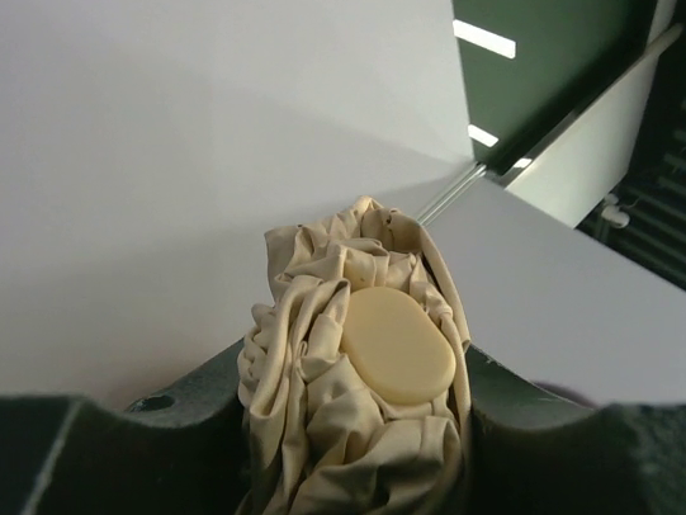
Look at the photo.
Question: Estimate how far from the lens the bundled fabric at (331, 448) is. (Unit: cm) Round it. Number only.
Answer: 8

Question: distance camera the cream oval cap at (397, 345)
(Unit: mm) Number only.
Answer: 88

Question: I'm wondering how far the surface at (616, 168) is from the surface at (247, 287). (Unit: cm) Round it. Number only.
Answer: 193

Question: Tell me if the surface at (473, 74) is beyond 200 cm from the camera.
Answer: nope

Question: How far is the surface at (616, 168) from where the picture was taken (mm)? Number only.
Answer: 2151

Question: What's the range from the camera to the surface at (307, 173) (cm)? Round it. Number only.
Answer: 83

